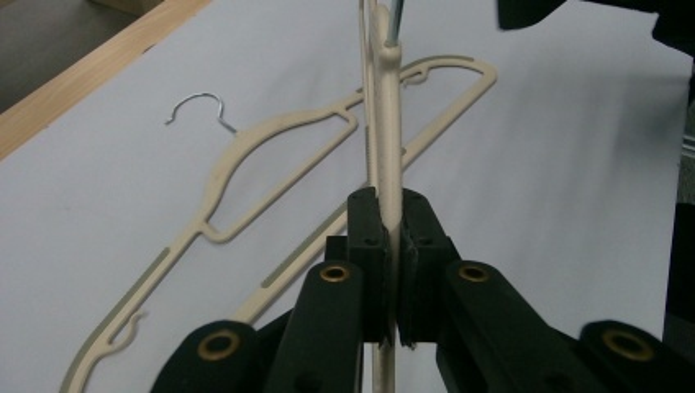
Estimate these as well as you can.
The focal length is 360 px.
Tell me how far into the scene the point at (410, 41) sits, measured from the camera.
36.4 cm

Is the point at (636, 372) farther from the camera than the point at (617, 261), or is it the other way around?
the point at (617, 261)

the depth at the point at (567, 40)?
35.0 cm

